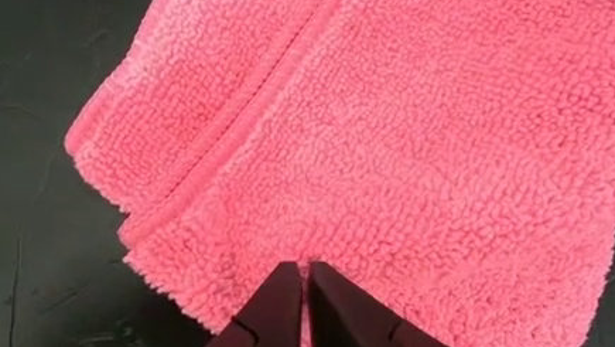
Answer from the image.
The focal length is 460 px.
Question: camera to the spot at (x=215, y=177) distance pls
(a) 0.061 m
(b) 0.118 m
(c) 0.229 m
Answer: b

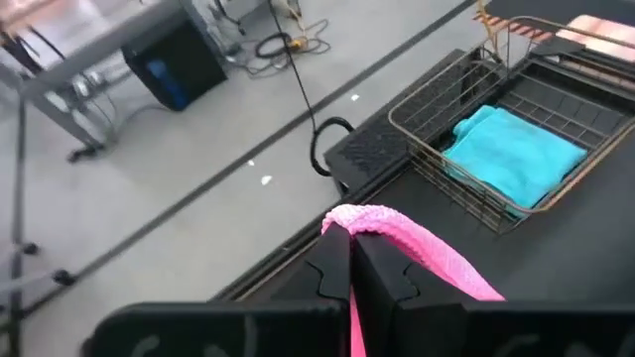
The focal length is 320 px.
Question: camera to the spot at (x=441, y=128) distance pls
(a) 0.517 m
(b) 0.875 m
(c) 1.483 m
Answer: a

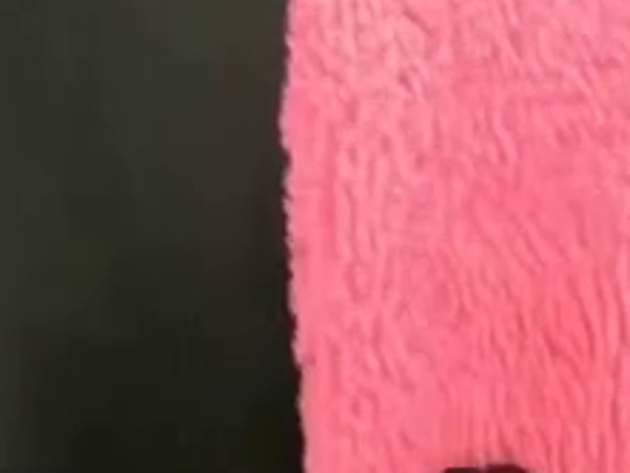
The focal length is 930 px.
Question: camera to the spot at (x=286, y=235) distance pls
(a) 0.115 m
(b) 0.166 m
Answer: a

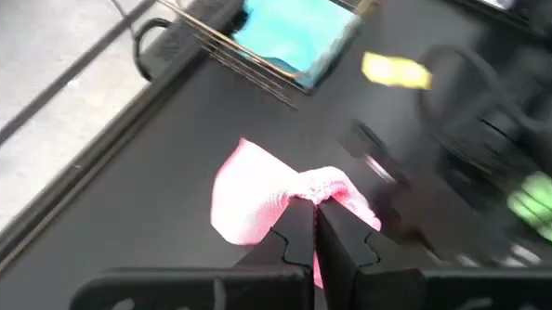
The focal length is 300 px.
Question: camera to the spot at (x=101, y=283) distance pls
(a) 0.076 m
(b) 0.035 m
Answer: b

